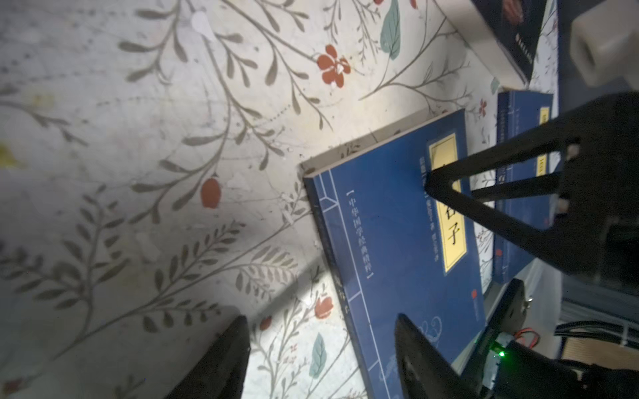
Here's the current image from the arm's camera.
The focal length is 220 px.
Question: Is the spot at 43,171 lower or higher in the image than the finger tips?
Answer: In the image, the spot at 43,171 appears higher than the finger tips.

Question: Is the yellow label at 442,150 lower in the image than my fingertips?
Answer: No.

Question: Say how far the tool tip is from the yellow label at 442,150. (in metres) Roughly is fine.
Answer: About 0.13 m from the yellow label at 442,150.

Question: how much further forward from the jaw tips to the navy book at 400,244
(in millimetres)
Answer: Around 45 mm forward.

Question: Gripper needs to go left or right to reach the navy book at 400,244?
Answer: That's right.

